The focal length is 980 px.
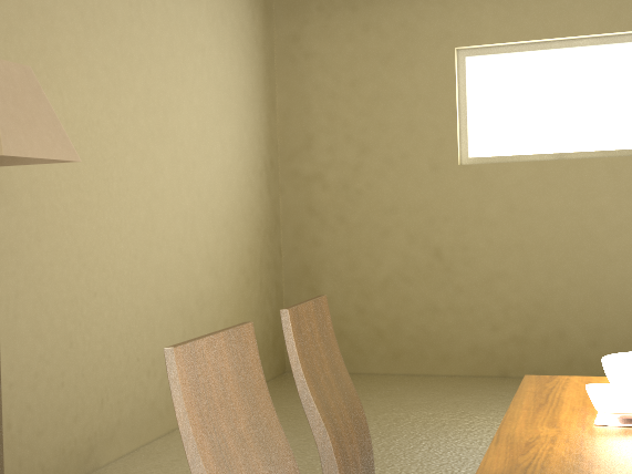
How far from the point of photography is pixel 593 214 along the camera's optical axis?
6927 mm

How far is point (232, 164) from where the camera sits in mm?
6618

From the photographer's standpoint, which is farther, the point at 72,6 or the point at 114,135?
the point at 114,135

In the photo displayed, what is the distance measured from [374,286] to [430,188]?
831 mm

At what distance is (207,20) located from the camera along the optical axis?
625cm

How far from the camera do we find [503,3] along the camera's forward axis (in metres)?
7.05

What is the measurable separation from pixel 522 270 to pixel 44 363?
152 inches

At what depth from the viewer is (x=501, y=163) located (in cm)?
709

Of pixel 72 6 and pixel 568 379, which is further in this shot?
pixel 72 6

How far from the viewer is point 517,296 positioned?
709 cm

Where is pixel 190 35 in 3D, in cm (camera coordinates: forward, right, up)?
(599, -77, 123)

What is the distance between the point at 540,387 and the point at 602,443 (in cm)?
57

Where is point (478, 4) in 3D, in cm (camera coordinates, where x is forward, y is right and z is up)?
(710, 115, 165)

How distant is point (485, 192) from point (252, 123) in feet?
5.69

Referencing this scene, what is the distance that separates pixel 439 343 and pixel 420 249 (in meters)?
0.70

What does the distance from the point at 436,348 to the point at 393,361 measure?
1.11ft

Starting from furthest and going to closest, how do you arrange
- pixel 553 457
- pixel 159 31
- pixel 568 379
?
pixel 159 31, pixel 568 379, pixel 553 457

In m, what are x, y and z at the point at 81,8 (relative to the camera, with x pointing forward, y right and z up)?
(4.71, -1.14, 1.11)

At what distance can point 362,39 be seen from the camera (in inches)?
289

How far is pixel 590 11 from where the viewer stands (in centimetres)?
689

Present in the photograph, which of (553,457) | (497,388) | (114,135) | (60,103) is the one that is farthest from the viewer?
(497,388)

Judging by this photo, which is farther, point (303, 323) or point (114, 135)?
point (114, 135)

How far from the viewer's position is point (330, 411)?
6.95ft
